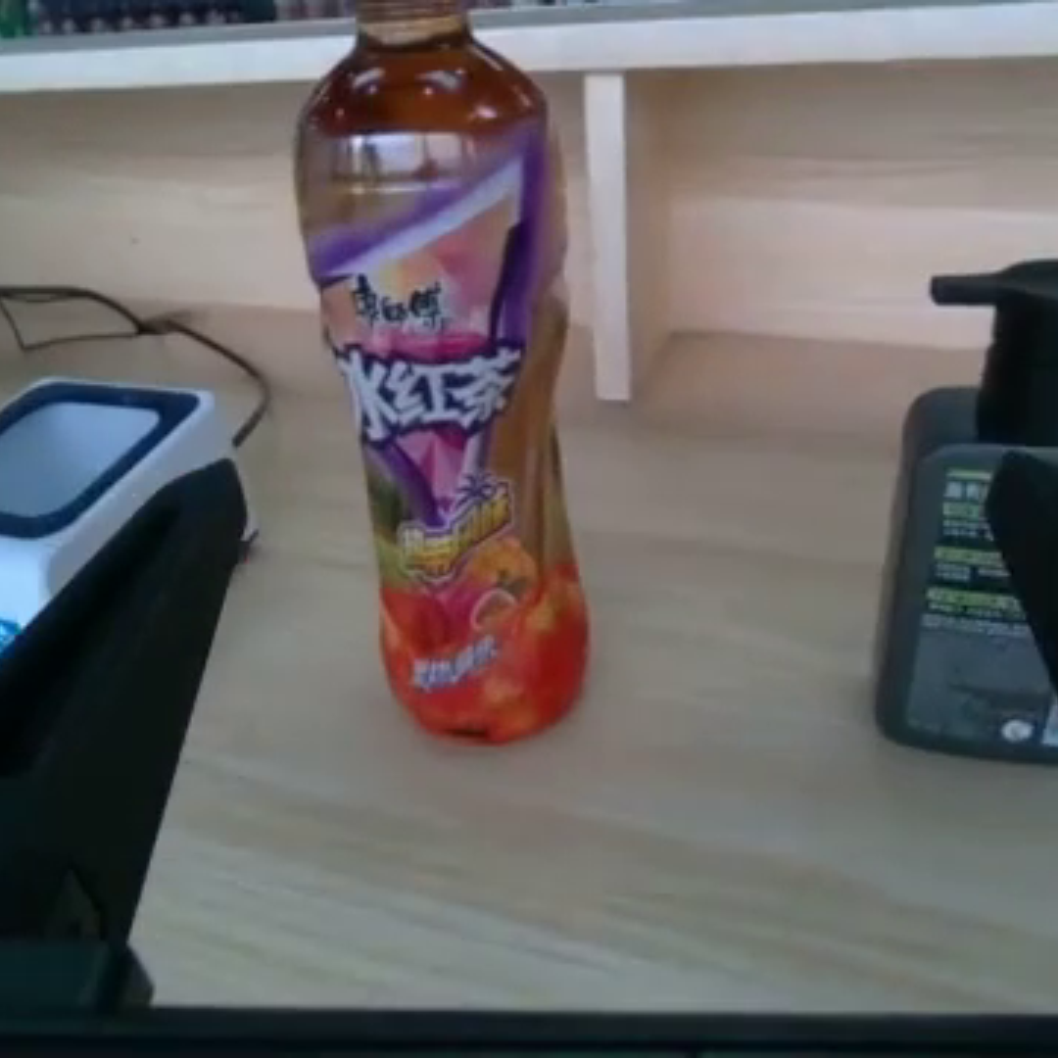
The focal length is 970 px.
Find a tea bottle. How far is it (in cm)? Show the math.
Position in the image: (448, 354)
Opposite edges: (345, 379), (561, 359)
Apparent size = √((561 - 345)² + (379 - 359)²) = 217 px
Physical size ≈ 5.3 cm
Depth = focal length · physical size / apparent size = 970 · 5.3 / 217 = 23.7 cm
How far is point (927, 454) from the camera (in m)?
0.23
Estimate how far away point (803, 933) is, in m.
0.24
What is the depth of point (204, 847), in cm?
26.9
